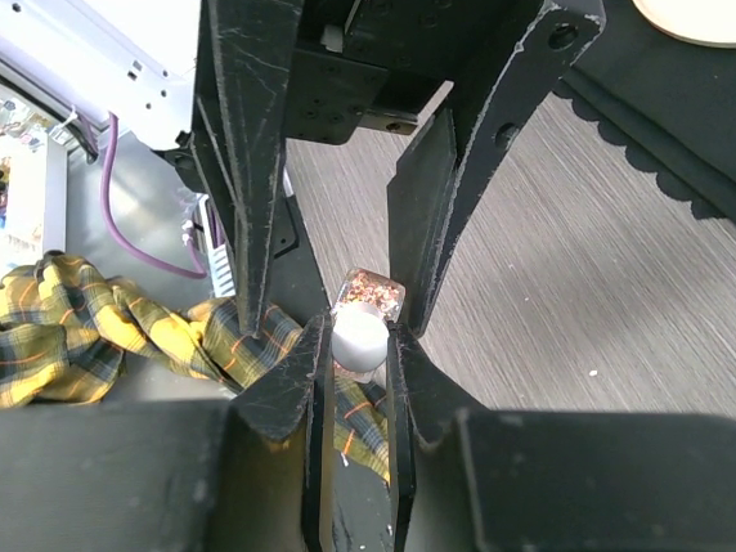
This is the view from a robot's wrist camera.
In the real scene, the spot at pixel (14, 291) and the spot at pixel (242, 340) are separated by 319 mm, point to point.
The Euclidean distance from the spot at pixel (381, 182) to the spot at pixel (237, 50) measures 428 mm.
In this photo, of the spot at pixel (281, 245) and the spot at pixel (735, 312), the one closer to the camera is the spot at pixel (735, 312).
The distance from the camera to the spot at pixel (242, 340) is 462 mm.
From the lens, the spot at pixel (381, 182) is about 541 mm away.
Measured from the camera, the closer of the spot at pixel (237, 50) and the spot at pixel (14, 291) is the spot at pixel (237, 50).
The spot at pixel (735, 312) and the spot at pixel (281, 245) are 420 mm apart.
